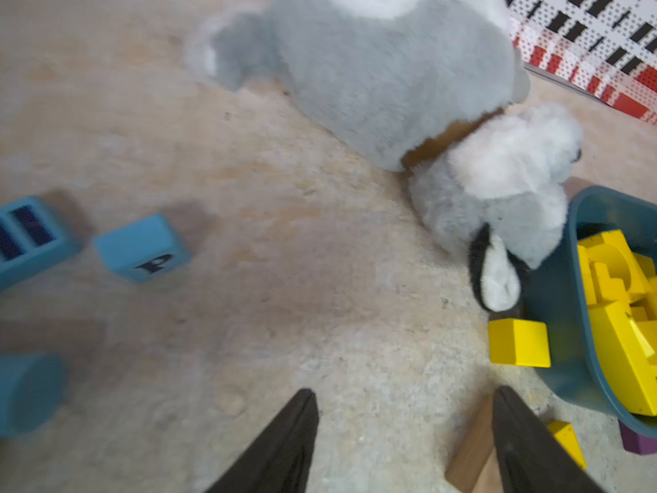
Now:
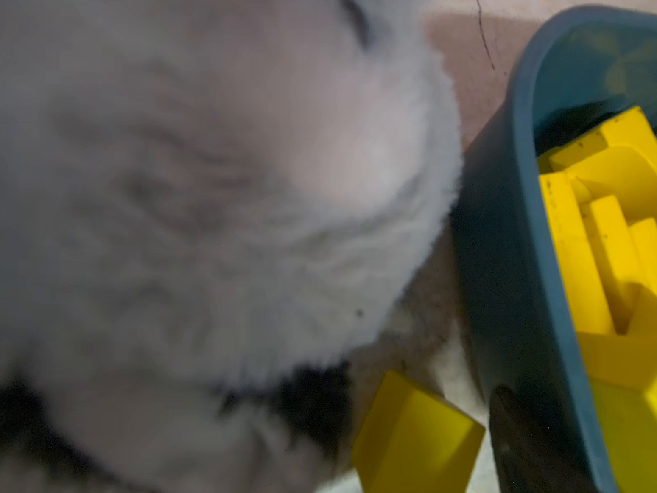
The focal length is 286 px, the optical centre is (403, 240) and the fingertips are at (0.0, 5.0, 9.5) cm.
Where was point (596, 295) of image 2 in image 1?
[593, 298]
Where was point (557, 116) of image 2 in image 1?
[587, 226]
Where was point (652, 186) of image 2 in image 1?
[624, 267]
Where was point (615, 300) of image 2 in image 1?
[602, 306]
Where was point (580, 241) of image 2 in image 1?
[588, 276]
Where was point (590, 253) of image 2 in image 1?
[592, 282]
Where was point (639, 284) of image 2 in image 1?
[613, 302]
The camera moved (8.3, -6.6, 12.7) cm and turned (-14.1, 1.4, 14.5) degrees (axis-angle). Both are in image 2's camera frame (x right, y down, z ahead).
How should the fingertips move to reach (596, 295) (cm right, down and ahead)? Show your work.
Match in image 1: (593, 298)
Lens distortion: small
Corrected for the turn = (593, 298) rotated by (14.1, -1.4, -14.5) degrees = (583, 180)
Shift in y = 180 - 295 = -115 px
Pixels from centre = 180 - 240 = -60 px
Depth = (focal length × move down - pixels from centre × move ahead) / shift = (286 × (-6.6) - (-60) × 12.7) / (-115) = (-1887.6 - (-762)) / (-115) = -1125.6 / (-115) = 9.8 cm
Right of the camera = (x - centre x) × depth / focal length = (596 - 403) × 9.8 / 286 = 6.6 cm
Down from the camera = (y - centre y) × depth / focal length = (295 - 240) × 9.8 / 286 = 1.9 cm
Offset = (right, down, depth) - fingertips = (6.6, 1.9, 9.8) - (0.0, 5.0, 9.5) = (6.6, -3.1, 0.3) cm
Between the fingers? no
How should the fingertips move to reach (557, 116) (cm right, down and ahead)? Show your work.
Match in image 1: (587, 226)
Lens distortion: small, but non-square pixels can throw off triangulation
Estimated depth ≈ 13.1 cm
Right of the camera ≈ 7.1 cm
Down from the camera ≈ -5.3 cm
Offset = (right, down, depth) - fingertips = (7.1, -5.3, 13.1) - (0.0, 5.0, 9.5) = (7.1, -10.3, 3.6) cm
Between the fingers? no
